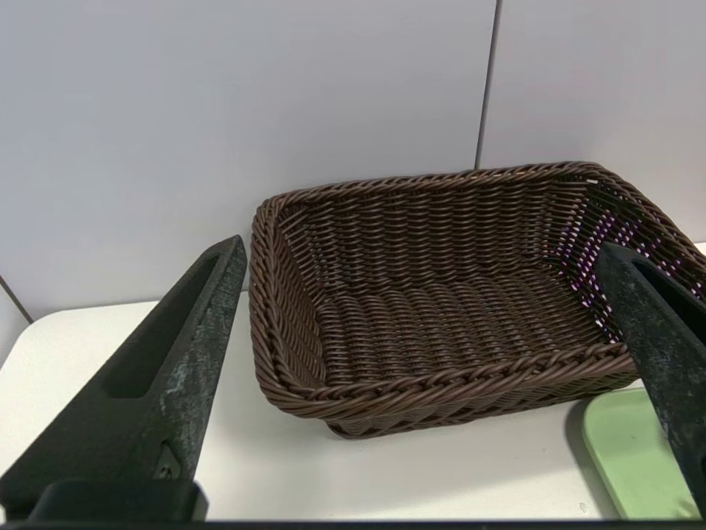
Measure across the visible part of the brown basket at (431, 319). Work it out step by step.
True size ≈ 18.7 cm
Edges: (477, 171), (512, 411)
Size in the image = √((512 - 477)² + (411 - 171)²) = 243 px
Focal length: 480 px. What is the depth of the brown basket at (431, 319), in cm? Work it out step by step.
Distance = focal length × true size / size in the image = 480 × 18.7 / 243 = 36.9 cm
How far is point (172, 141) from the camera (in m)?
0.342
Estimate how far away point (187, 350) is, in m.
0.081
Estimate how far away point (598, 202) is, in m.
0.395
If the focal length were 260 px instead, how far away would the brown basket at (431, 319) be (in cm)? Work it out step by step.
Distance = focal length × true size / size in the image = 260 × 18.7 / 243 = 20.0 cm
